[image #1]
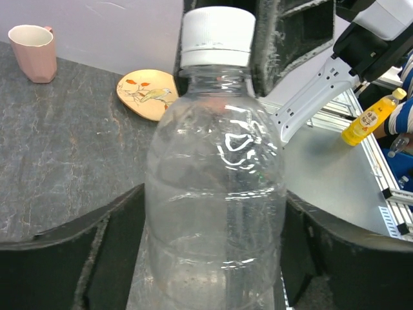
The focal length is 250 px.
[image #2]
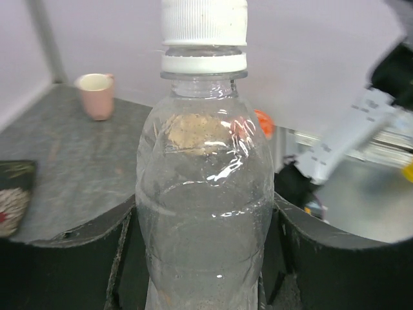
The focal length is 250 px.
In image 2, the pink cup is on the left.
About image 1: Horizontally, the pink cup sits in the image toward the left.
